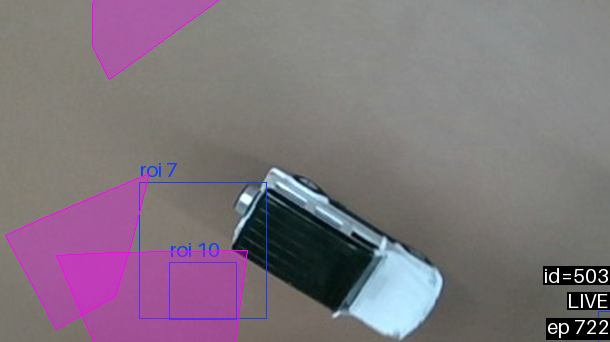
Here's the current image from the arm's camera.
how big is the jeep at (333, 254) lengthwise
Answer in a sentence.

The longest measurement of the jeep at (333, 254) is around 127 mm.

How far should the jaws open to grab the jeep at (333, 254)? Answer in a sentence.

The breadth of the jeep at (333, 254) is about 53 mm.

